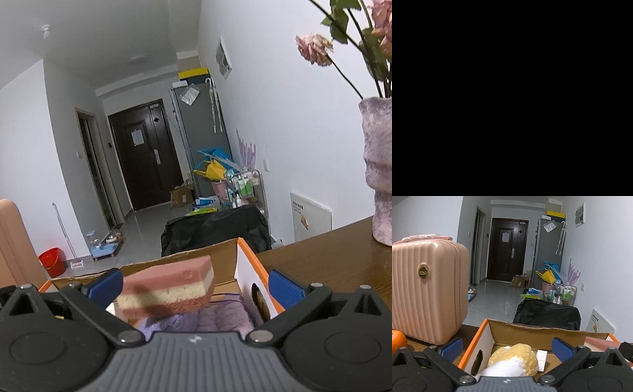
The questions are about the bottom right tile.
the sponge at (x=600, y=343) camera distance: 0.19 m
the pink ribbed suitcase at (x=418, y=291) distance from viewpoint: 0.23 m
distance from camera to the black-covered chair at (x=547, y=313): 1.01 m
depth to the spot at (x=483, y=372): 0.16 m
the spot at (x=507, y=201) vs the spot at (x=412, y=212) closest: The spot at (x=412, y=212)
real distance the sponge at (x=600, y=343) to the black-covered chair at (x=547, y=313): 0.84 m
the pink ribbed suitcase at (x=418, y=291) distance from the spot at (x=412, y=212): 3.21 m
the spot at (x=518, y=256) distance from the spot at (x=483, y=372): 4.45 m
